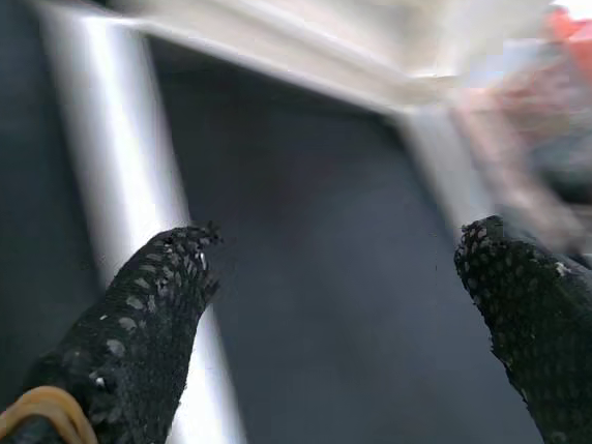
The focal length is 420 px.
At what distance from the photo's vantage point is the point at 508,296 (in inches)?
3.14

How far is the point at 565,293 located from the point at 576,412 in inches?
0.70

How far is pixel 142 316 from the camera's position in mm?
65

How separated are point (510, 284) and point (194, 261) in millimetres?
62

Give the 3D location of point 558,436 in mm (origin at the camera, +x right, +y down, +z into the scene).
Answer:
(41, 34, 65)

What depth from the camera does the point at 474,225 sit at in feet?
0.321

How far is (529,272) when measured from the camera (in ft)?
0.247

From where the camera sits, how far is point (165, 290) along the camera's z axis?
7.2 cm

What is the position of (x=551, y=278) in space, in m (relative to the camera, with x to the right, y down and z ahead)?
(0.043, 0.010, 0.070)

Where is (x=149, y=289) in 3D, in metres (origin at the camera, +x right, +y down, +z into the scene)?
(-0.024, 0.011, 0.069)

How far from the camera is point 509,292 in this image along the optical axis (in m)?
0.079

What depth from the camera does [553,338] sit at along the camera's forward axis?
68 mm

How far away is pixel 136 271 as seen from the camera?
0.073 meters

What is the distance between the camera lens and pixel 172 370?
0.248 ft
